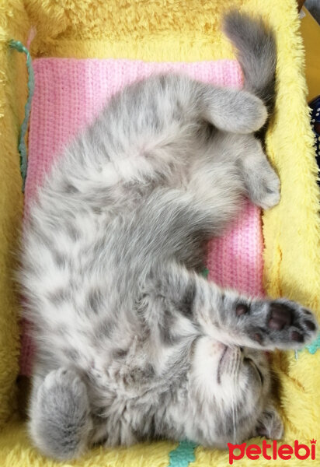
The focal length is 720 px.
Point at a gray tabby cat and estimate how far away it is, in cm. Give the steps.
Pixel: (151, 268)
Edge pixels: (123, 442), (231, 12)
Span in the image = sqrt((231 - 123)^2 + (442 - 12)^2) = 443 px
True span: about 36.0 cm
Distance = focal length * true span / span in the image = 720 * 36.0 / 443 = 58.5 cm
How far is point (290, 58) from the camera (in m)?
0.659
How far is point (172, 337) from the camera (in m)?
0.566
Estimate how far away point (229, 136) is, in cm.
67.6
